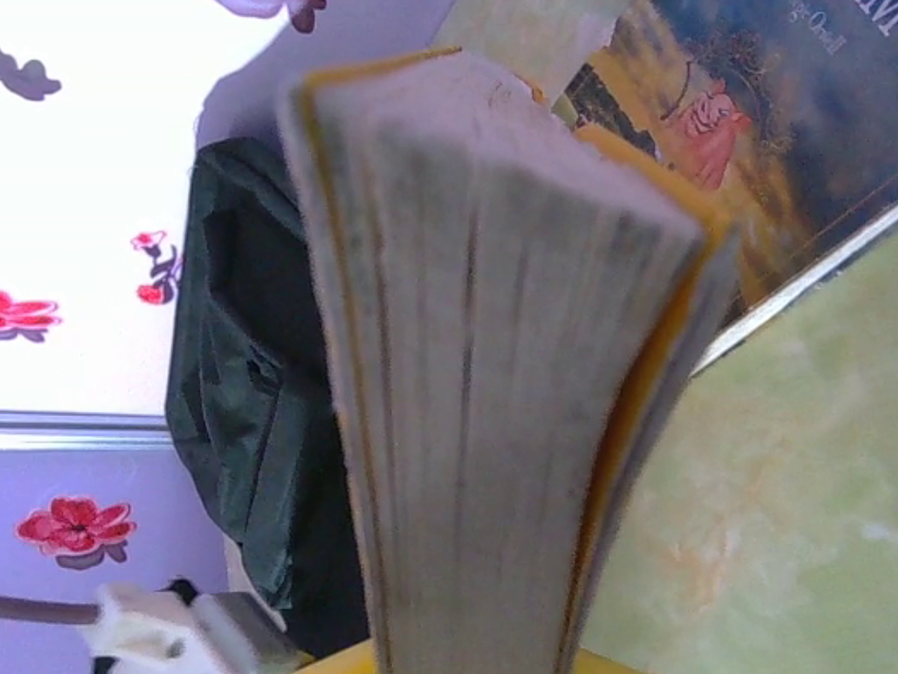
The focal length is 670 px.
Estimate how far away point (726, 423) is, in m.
0.242
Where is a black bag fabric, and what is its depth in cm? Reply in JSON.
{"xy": [254, 428], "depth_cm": 43.3}
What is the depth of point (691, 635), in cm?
24.9
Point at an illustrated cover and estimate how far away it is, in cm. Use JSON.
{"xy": [811, 106], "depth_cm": 20.2}
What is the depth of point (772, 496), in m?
0.226
